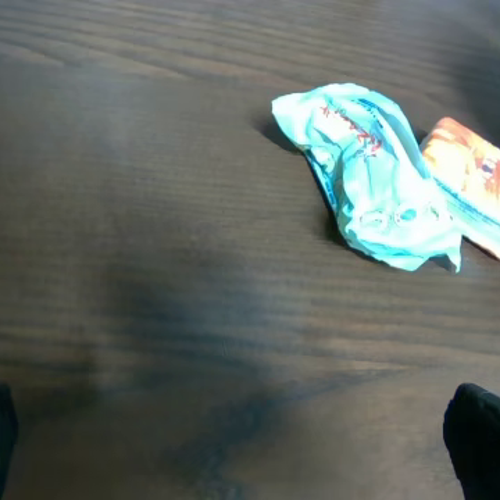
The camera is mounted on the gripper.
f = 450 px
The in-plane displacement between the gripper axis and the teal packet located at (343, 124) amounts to 2.3 in right and 1.2 in up.
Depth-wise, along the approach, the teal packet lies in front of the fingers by 6.3 in.
